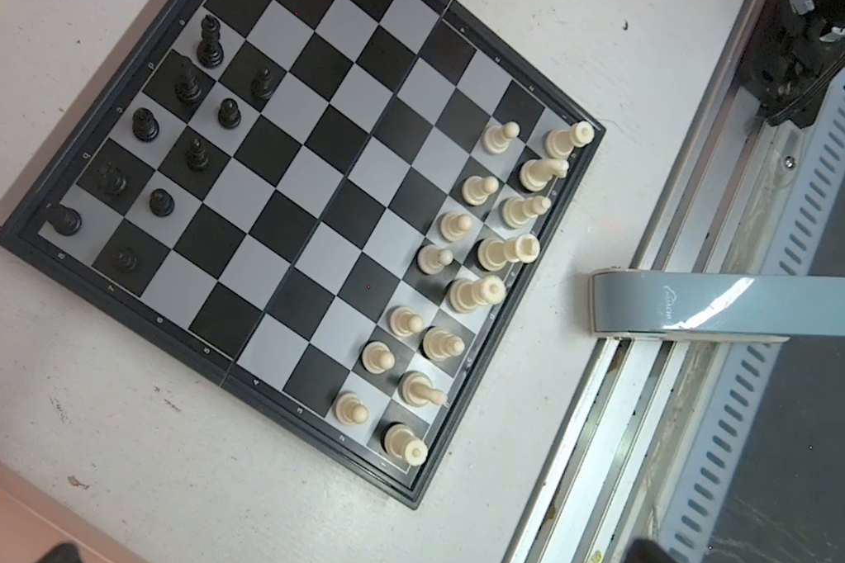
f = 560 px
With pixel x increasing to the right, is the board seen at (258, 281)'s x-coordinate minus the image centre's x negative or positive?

Negative

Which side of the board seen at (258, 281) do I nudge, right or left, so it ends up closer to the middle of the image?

Left

